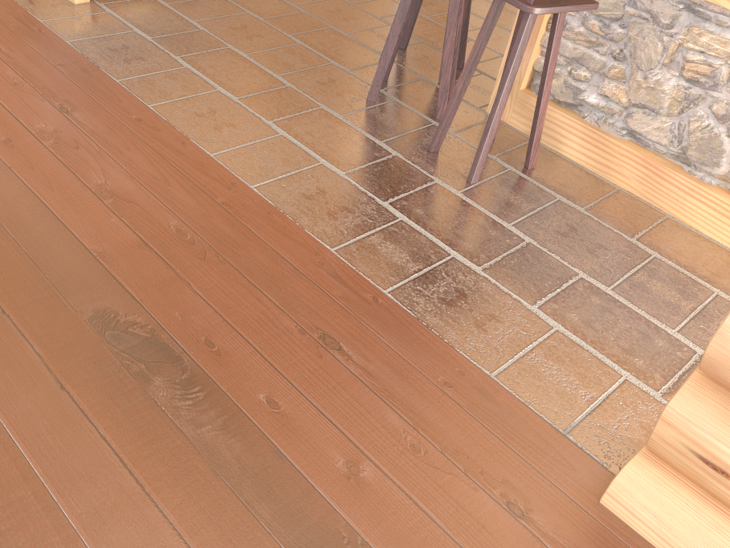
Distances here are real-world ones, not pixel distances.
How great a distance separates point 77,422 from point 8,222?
1.01 metres

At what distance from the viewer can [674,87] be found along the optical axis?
335 cm

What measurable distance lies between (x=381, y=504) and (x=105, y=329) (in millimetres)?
1054

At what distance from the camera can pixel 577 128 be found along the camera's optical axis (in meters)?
3.72

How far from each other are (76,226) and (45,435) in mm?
967

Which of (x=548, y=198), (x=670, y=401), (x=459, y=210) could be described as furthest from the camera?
(x=548, y=198)

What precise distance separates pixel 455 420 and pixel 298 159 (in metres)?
1.57

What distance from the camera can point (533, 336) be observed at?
2.65 metres

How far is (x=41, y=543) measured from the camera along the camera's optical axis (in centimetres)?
174

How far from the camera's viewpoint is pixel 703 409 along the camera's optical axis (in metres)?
1.92

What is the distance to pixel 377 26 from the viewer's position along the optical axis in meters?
4.82

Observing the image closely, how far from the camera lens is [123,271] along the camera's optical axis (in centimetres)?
254

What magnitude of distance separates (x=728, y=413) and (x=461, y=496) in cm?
75

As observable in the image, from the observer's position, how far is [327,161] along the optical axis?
11.0 feet

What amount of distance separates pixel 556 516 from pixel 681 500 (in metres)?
0.35

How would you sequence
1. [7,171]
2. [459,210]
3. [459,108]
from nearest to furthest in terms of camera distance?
[7,171] → [459,210] → [459,108]

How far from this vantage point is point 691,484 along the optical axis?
6.74 feet

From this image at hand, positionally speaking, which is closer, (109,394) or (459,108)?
(109,394)

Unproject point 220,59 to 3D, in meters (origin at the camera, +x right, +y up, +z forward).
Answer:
(-0.82, 1.22, 4.02)

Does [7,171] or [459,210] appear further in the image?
[459,210]

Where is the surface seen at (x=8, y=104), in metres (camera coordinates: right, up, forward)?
(-1.65, 0.79, 3.27)

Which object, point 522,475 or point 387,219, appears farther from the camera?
point 387,219

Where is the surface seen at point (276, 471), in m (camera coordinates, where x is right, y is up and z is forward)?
(-0.25, -0.56, 2.01)
